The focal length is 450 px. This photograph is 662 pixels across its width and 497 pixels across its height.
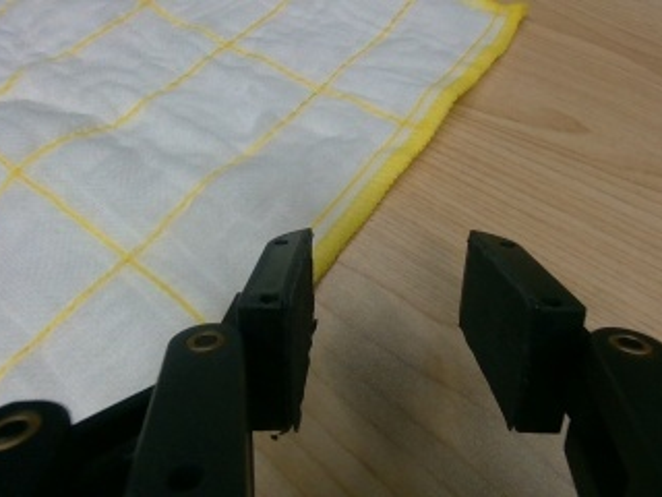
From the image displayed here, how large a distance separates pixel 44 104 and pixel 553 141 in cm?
18.5

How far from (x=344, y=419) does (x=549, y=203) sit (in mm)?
94

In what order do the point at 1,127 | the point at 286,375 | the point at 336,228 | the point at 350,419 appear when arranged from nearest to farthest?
the point at 286,375
the point at 350,419
the point at 336,228
the point at 1,127

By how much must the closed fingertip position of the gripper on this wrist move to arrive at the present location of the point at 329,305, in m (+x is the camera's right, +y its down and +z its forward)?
(-0.013, 0.010, 0.015)

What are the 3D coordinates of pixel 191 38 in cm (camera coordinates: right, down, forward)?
(-5.8, -8.7, 18.8)

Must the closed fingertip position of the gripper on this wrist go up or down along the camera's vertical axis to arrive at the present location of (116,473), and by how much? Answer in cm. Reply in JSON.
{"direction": "down", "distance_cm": 2.2}

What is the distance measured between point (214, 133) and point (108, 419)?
11.4 centimetres

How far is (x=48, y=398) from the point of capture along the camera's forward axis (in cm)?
11.4

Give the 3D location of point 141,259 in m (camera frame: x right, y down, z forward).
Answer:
(-0.055, 0.003, 0.133)

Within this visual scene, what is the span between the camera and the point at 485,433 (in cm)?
10.8

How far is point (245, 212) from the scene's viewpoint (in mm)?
139

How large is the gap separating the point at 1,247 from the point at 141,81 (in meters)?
0.078

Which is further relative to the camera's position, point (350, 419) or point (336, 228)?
point (336, 228)

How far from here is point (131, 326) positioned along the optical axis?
0.123 metres

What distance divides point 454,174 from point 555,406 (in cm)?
9.4

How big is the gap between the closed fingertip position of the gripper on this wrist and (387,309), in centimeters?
1.8

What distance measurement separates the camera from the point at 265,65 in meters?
0.178

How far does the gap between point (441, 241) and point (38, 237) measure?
121 millimetres

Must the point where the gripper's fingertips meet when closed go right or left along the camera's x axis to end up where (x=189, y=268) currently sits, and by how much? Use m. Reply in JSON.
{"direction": "left", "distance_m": 0.053}

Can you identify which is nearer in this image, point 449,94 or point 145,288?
point 145,288

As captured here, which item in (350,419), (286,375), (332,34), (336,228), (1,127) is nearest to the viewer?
(286,375)

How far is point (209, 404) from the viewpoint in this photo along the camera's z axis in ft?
0.183

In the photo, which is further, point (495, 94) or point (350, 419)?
point (495, 94)

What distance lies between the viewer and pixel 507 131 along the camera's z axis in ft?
0.525

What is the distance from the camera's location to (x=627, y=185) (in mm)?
147

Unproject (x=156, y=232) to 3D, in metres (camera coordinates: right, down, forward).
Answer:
(-0.052, -0.005, 0.137)

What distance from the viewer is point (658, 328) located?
0.121m
